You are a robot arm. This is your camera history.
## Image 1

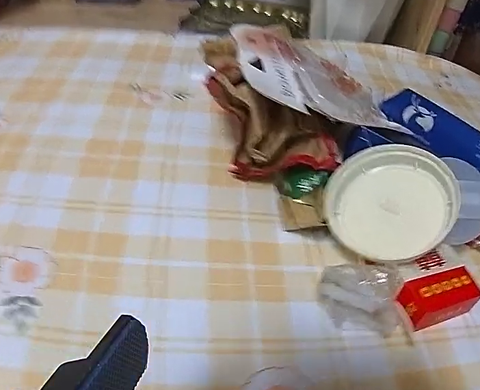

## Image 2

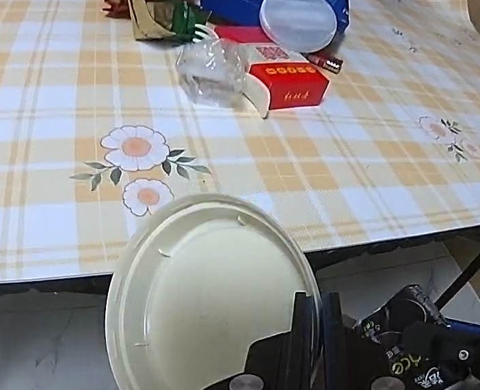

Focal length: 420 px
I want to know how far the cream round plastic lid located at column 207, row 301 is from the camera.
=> approx. 0.141 m
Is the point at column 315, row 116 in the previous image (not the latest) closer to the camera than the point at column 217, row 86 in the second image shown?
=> no
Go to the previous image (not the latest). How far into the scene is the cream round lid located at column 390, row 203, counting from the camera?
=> approx. 0.276 m
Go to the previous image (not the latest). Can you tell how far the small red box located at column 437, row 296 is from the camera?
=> approx. 0.241 m
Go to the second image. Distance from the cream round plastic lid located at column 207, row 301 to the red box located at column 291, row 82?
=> approx. 0.196 m
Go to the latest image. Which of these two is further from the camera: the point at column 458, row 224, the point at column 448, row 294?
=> the point at column 448, row 294
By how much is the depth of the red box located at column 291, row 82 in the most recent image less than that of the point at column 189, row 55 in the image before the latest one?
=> 0.204 m
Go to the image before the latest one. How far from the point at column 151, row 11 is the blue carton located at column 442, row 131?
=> approx. 0.539 m
